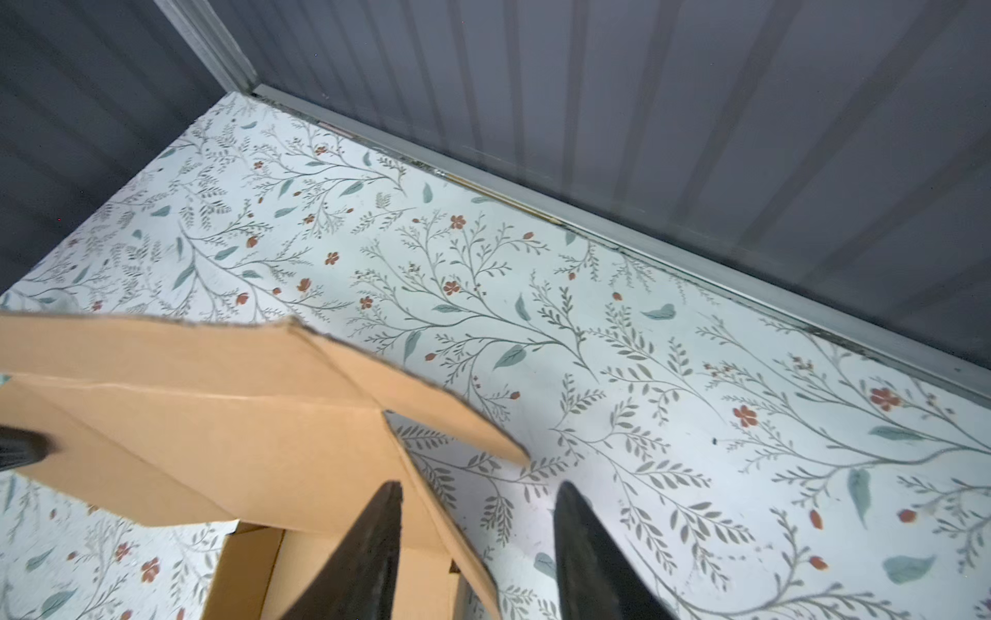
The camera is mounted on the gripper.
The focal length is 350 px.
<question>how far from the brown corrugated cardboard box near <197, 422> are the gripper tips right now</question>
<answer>My estimate: 11.9cm.</answer>
